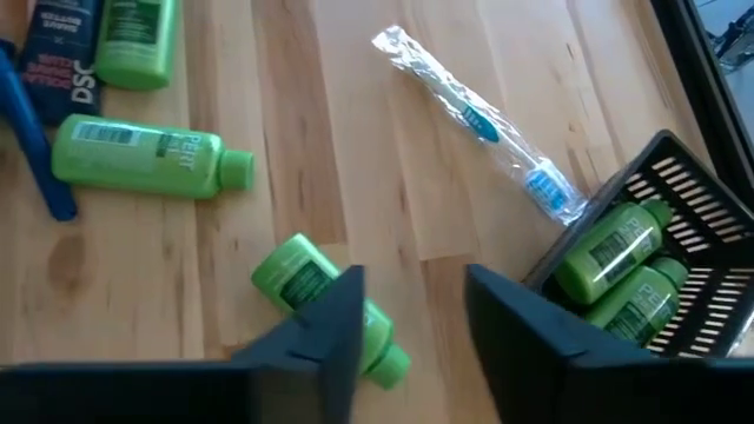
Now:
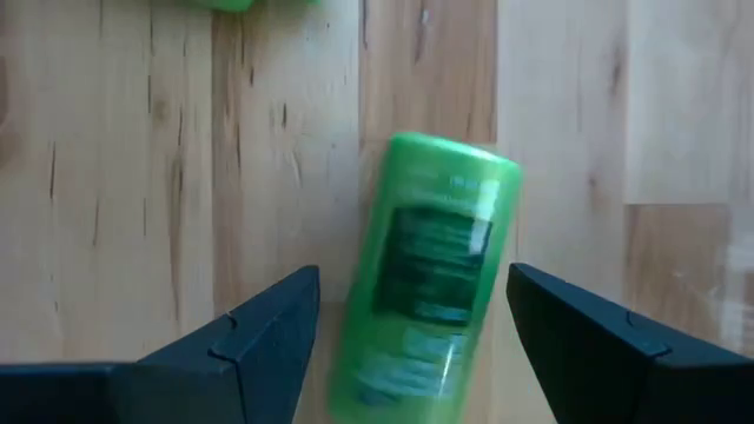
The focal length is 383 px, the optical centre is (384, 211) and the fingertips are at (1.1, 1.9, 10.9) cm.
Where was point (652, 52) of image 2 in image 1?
[417, 185]
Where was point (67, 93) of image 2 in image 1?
[117, 250]
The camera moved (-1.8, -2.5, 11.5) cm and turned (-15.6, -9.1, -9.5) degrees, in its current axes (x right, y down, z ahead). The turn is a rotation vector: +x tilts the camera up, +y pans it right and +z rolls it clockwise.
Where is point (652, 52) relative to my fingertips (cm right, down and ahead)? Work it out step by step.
Match in image 1: (417, 185)
Lens distortion: small
Corrected for the turn = (417, 185) rotated by (15.6, 9.1, 9.5) degrees = (497, 85)
Parallax in x = 497 - 652 = -155 px
Pixels from centre = 497 - 384 = 113 px
Depth = (focal length * move right - pixels from centre * move ahead) / parallax = (383 * (-1.8) - 113 * 11.5) / (-155) = (-689.4 - 1299.5) / (-155) = -1988.9 / (-155) = 12.8 cm
Right of the camera ≈ 9.1 cm
Down from the camera ≈ -5.4 cm
Offset = (right, down, depth) - fingertips = (9.1, -5.4, 12.8) - (1.1, 1.9, 10.9) = (8.0, -7.3, 1.9) cm
Between the fingers? no
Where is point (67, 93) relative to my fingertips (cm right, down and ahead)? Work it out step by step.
Match in image 1: (117, 250)
Lens distortion: small
Corrected for the turn = (117, 250) rotated by (15.6, 9.1, 9.5) degrees = (200, 109)
Parallax in x = 200 - 67 = 133 px
Pixels from centre = 200 - 384 = -184 px
Depth = (focal length * move right - pixels from centre * move ahead) / parallax = (383 * (-1.8) - (-184) * 11.5) / 133 = (-689.4 - (-2116)) / 133 = 1426.6 / 133 = 10.7 cm
Right of the camera ≈ -9.0 cm
Down from the camera ≈ -3.4 cm
Offset = (right, down, depth) - fingertips = (-9.0, -3.4, 10.7) - (1.1, 1.9, 10.9) = (-10.1, -5.3, -0.2) cm
Between the fingers? no
